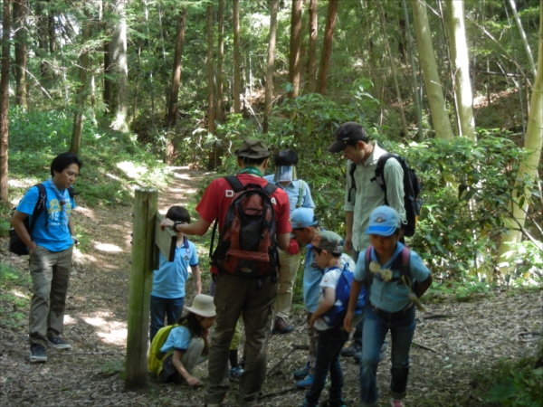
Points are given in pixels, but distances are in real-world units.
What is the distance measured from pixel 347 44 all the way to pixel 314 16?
812 cm

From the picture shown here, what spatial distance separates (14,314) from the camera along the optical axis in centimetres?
725

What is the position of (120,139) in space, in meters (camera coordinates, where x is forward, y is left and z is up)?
(24.25, 6.36, 2.69)

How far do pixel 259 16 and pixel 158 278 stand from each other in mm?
27480

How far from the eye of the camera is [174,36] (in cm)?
3672

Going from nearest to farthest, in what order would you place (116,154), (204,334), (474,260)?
(204,334) → (474,260) → (116,154)

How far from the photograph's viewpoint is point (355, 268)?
3.80m

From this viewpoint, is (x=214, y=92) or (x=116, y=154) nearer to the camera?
(x=116, y=154)

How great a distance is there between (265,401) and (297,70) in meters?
14.6

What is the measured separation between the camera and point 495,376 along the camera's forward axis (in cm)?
406

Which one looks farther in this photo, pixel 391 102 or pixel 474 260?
pixel 391 102

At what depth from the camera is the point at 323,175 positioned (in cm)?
780

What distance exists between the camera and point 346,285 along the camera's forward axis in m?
3.88

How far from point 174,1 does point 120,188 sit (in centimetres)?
855

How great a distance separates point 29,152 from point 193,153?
12.3 meters

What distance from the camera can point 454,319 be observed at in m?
5.94

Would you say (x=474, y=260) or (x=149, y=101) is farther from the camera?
(x=149, y=101)

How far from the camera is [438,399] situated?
3979mm

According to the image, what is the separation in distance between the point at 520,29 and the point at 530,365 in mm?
13750

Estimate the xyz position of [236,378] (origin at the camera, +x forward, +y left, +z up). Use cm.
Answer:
(507, 31, -154)

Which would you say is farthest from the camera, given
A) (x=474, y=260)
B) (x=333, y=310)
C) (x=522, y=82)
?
(x=522, y=82)

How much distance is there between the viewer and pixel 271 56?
69.2 feet

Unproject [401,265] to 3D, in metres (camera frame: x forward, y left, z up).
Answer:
(3.48, -0.79, -0.38)
